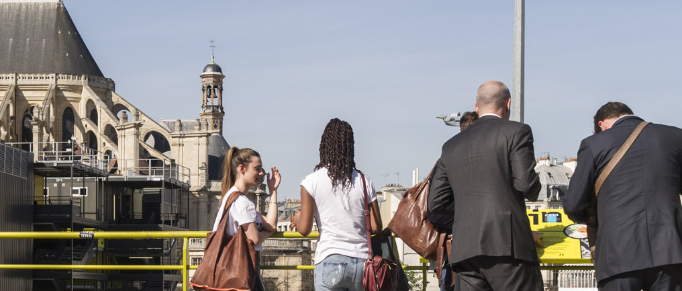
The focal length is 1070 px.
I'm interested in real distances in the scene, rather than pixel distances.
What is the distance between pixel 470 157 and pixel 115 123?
66.0 metres

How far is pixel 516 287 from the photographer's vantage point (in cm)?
480

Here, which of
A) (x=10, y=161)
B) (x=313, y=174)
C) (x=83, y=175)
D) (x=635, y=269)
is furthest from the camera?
(x=83, y=175)

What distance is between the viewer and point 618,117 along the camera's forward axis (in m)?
5.02

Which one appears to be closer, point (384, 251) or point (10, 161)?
point (384, 251)

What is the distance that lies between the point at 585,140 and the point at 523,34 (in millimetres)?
5508

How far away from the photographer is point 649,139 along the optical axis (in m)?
4.76

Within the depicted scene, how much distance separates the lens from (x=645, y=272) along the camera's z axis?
15.5ft

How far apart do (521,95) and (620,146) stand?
18.4 ft

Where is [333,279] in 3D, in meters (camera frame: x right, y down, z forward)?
(-0.04, 0.69, 5.49)

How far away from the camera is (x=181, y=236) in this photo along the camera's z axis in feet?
19.9

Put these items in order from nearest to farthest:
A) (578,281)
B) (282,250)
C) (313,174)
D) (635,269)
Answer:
(635,269) → (313,174) → (282,250) → (578,281)

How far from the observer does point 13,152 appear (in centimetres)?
4571

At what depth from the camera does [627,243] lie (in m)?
4.69

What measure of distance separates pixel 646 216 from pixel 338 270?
1.57 metres

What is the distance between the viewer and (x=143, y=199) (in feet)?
197

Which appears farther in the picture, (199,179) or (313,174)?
(199,179)

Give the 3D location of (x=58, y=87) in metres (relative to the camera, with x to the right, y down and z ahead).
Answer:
(-19.02, -3.97, 71.05)

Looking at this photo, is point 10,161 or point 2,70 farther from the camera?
point 2,70

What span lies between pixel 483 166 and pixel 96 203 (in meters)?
51.4

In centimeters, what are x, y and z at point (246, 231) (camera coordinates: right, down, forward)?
(-50, 46, 566)

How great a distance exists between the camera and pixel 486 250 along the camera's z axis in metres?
4.77

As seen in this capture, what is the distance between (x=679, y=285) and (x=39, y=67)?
70235mm
